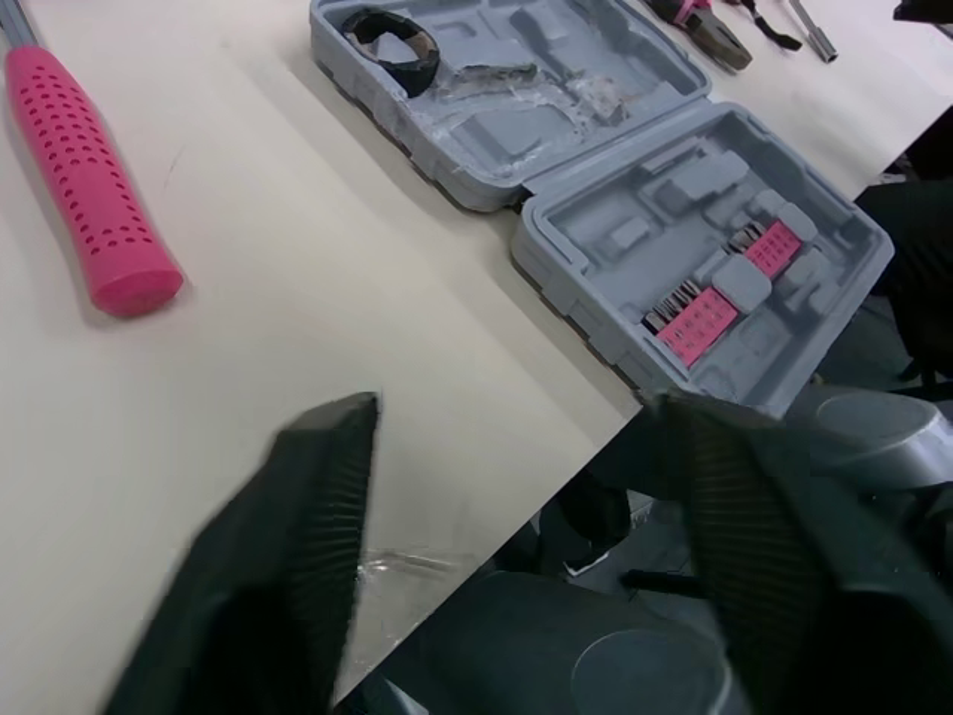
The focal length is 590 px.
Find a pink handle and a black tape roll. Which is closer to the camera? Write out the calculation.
Pink handle: at (130, 271), depth ≈ 16.1 cm
Black tape roll: at (355, 30), depth ≈ 25.6 cm
Depths: 16.1 < 25.6
Answer: pink handle
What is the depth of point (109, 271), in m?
0.16
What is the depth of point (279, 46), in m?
0.26
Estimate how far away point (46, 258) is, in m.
0.17
